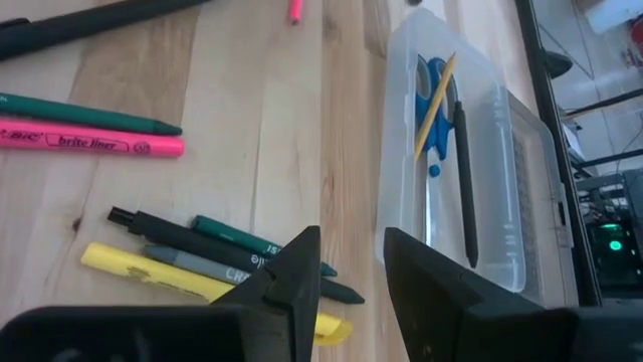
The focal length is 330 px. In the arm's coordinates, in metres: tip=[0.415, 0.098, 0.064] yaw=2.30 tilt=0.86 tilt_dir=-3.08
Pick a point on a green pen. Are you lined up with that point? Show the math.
Green pen: at (256, 244)
Spot straight below the gripper: (260, 251)
Gap right in the picture ≈ -0.003 m
Gap up in the picture ≈ 0.003 m
Picture right, in the arm's axes = (cos(yaw), sin(yaw)) = (cos(2.30), sin(2.30)) = (-0.666, 0.746)
Picture up, in the arm's axes = (-sin(yaw), cos(yaw)) = (-0.746, -0.666)
Move = gap right × picture right + gap up × picture up = -0.003 × (-0.666, 0.746) + 0.003 × (-0.746, -0.666) = (0.000, -0.004) m
Target = tip + move = (0.415, 0.098) + (0.000, -0.004) = (0.415, 0.094) m
Distance to move = √(0.000² + (-0.004)²) = 0.004 m
Lined up (within 0.02 m)? 0.004 < 0.02, so yes
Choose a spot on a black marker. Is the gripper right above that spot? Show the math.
Black marker: at (192, 241)
Spot straight below the gripper: (260, 251)
Gap right in the picture ≈ -0.034 m
Gap up in the picture ≈ 0.002 m
Picture right, in the arm's axes = (cos(yaw), sin(yaw)) = (cos(2.30), sin(2.30)) = (-0.666, 0.746)
Picture up, in the arm's axes = (-sin(yaw), cos(yaw)) = (-0.746, -0.666)
Move = gap right × picture right + gap up × picture up = -0.034 × (-0.666, 0.746) + 0.002 × (-0.746, -0.666) = (0.021, -0.027) m
Target = tip + move = (0.415, 0.098) + (0.021, -0.027) = (0.436, 0.071) m
Distance to move = √(0.021² + (-0.027)²) = 0.034 m
Lined up (within 0.02 m)? 0.034 ≥ 0.02, so no
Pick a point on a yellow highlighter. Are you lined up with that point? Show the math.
Yellow highlighter: at (192, 277)
Spot straight below the gripper: (260, 251)
Gap right in the picture ≈ -0.033 m
Gap up in the picture ≈ -0.013 m
Picture right, in the arm's axes = (cos(yaw), sin(yaw)) = (cos(2.30), sin(2.30)) = (-0.666, 0.746)
Picture up, in the arm's axes = (-sin(yaw), cos(yaw)) = (-0.746, -0.666)
Move = gap right × picture right + gap up × picture up = -0.033 × (-0.666, 0.746) + (-0.013) × (-0.746, -0.666) = (0.032, -0.016) m
Target = tip + move = (0.415, 0.098) + (0.032, -0.016) = (0.447, 0.082) m
Distance to move = √(0.032² + (-0.016)²) = 0.036 m
Lined up (within 0.02 m)? 0.036 ≥ 0.02, so no
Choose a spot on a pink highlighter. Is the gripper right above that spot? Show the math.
Pink highlighter: at (91, 138)
Spot straight below the gripper: (260, 251)
Gap right in the picture ≈ -0.079 m
Gap up in the picture ≈ 0.041 m
Picture right, in the arm's axes = (cos(yaw), sin(yaw)) = (cos(2.30), sin(2.30)) = (-0.666, 0.746)
Picture up, in the arm's axes = (-sin(yaw), cos(yaw)) = (-0.746, -0.666)
Move = gap right × picture right + gap up × picture up = -0.079 × (-0.666, 0.746) + 0.041 × (-0.746, -0.666) = (0.022, -0.086) m
Target = tip + move = (0.415, 0.098) + (0.022, -0.086) = (0.437, 0.012) m
Distance to move = √(0.022² + (-0.086)²) = 0.089 m
Lined up (within 0.02 m)? 0.089 ≥ 0.02, so no
